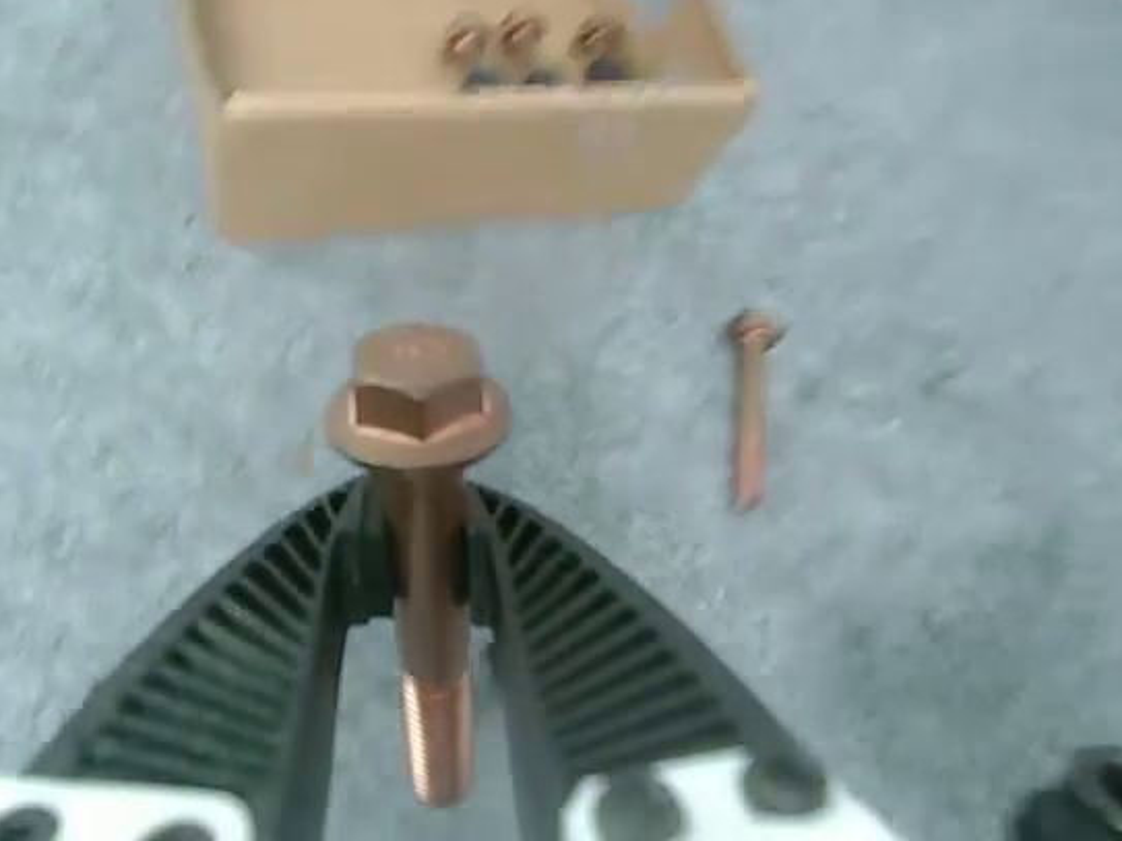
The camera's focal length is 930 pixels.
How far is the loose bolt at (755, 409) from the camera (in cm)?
35.9
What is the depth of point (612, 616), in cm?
9.4
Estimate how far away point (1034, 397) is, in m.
0.397
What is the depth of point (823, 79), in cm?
45.5
